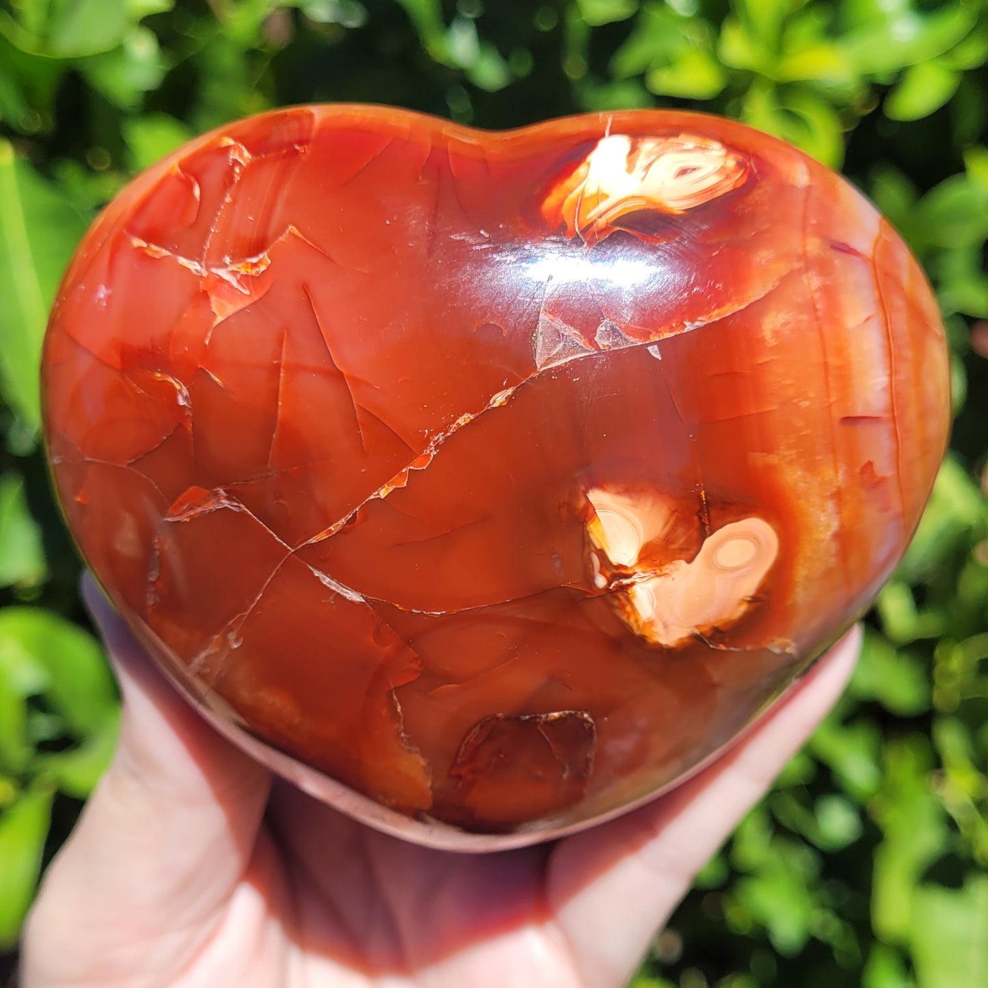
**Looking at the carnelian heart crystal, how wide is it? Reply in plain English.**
My estimate is 0.120 m.

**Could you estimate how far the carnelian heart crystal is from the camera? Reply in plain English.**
Estimated at 0.177 m.

